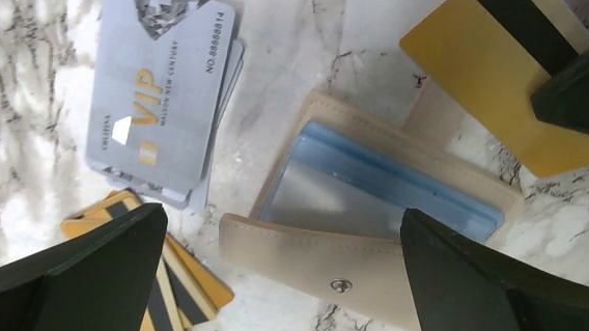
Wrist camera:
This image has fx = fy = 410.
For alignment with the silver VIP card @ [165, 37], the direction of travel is left.
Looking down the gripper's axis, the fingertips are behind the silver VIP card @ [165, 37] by 7 cm.
